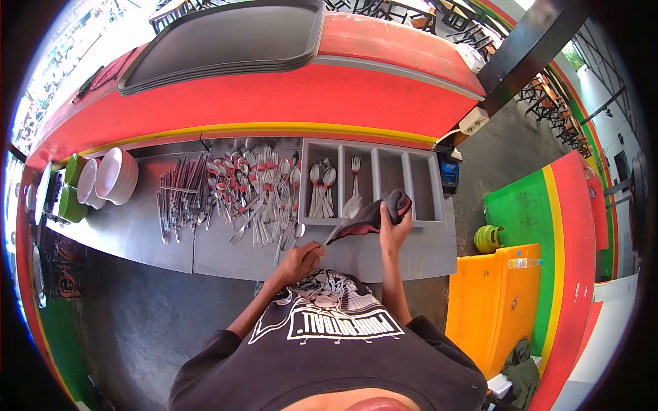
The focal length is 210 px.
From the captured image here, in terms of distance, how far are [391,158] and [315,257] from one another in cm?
46.0

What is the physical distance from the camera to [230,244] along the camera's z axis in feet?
2.102

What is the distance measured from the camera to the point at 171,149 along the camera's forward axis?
2.294 ft

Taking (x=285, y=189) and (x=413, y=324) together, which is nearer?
(x=413, y=324)

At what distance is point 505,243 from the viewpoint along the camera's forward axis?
1372 mm

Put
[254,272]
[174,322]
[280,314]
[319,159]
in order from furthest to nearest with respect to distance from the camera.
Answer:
[174,322] > [319,159] > [254,272] > [280,314]

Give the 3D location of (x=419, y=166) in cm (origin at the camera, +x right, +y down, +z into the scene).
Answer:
(35.7, -15.1, 74.3)

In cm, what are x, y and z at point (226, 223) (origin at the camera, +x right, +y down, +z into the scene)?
(-34.1, 5.8, 65.2)

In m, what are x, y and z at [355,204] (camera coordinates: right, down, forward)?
(0.066, -0.004, 0.487)

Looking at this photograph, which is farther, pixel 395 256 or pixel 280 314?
pixel 395 256

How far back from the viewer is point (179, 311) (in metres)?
1.228

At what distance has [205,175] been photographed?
664 millimetres

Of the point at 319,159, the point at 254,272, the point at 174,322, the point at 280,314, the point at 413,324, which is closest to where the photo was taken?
the point at 280,314

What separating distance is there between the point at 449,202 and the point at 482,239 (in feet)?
3.856

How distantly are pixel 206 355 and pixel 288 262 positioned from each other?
0.267 meters

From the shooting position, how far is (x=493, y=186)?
5.992 ft

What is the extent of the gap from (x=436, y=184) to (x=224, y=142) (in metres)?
0.828

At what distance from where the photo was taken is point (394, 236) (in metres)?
0.451

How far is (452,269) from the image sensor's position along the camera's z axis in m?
0.716

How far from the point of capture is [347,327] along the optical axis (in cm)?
26.9

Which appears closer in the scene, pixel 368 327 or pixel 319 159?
pixel 368 327

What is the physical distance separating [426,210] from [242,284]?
1300 millimetres

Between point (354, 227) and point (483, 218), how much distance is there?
1953 mm
